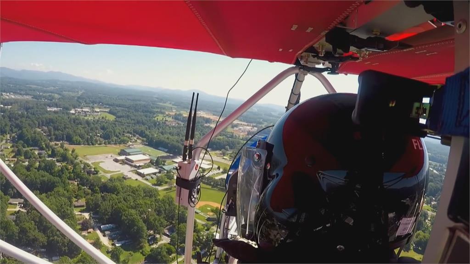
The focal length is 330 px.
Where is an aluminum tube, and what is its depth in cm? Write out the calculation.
Position in the image: (244, 107)
Opposite edges: (193, 153), (297, 66)
Size in pixels = sqrt((297 - 193)**2 + (153 - 66)**2) = 136 px
Real size ~ 42.0 cm
Distance from the camera = focal length * real size / size in pixels = 330 * 42.0 / 136 = 101.9 cm
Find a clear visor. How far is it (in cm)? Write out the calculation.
Position in the image: (248, 188)
Opposite edges: (243, 237), (254, 147)
Size in pixels = sqrt((254 - 243)**2 + (237 - 147)**2) = 91 px
Real size ~ 16.1 cm
Distance from the camera = focal length * real size / size in pixels = 330 * 16.1 / 91 = 58.4 cm
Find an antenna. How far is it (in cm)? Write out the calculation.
Position in the image: (187, 130)
Opposite edges: (183, 161), (193, 92)
Size in pixels = sqrt((193 - 183)**2 + (161 - 92)**2) = 70 px
Real size ~ 21.3 cm
Distance from the camera = focal length * real size / size in pixels = 330 * 21.3 / 70 = 100.4 cm
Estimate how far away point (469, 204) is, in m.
0.324
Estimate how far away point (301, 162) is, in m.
0.490
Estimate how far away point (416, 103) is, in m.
0.370
